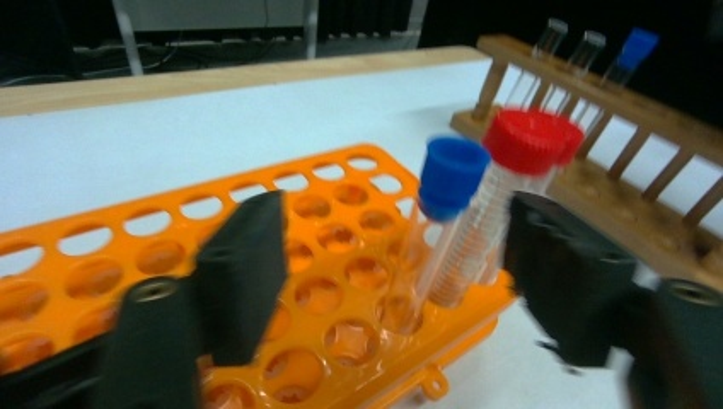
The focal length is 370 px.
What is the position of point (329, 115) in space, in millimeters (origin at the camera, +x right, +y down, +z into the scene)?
(-29, -84, 346)

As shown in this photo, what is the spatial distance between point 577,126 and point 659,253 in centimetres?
19.0

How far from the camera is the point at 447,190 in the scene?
0.097 meters

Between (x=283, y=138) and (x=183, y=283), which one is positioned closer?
(x=183, y=283)

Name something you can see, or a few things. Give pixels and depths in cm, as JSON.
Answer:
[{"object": "blue-capped tube", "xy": [447, 179], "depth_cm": 9.6}]

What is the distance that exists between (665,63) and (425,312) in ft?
3.299

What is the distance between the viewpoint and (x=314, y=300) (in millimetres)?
146

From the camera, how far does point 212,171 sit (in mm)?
261

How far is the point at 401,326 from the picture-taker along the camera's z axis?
0.134 m

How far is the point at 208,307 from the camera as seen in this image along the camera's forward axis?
6.8 centimetres

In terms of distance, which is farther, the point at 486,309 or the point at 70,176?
the point at 70,176

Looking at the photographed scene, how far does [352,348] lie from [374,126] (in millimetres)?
243

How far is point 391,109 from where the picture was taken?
0.372m

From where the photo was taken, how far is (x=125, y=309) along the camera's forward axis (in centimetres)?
6.1

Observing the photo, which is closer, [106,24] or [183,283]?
[183,283]

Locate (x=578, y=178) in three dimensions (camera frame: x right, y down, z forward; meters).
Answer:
(0.177, -0.022, 0.299)

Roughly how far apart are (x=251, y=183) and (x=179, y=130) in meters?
0.147

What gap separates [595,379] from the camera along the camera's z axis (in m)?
0.184
